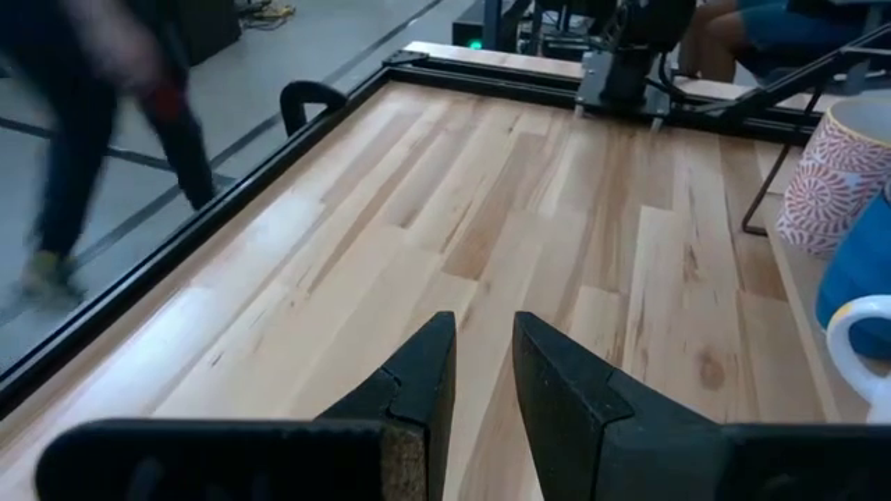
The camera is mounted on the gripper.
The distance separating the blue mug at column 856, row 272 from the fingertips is 30.9 cm.
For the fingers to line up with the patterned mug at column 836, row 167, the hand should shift 27.4 cm right.
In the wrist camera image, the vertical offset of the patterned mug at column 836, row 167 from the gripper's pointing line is 0.3 cm up.
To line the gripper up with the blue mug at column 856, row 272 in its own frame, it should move 25.2 cm right and 5.3 cm down.
